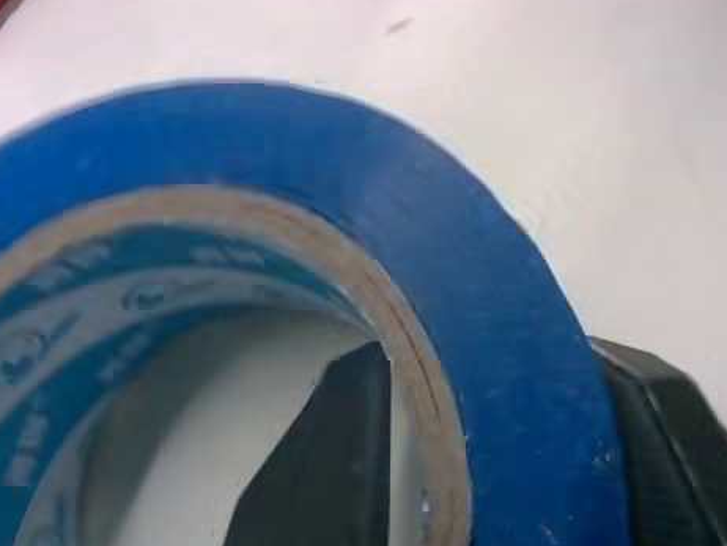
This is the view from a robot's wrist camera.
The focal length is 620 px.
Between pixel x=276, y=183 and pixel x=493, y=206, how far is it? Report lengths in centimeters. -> ~2.9 cm
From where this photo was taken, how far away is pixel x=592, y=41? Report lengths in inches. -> ~5.8 in
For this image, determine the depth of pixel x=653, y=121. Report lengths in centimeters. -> ~13.5 cm
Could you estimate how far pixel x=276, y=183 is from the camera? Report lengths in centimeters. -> ~8.4 cm
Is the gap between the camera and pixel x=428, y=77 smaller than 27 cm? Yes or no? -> yes
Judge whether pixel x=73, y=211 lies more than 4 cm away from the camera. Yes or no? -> yes
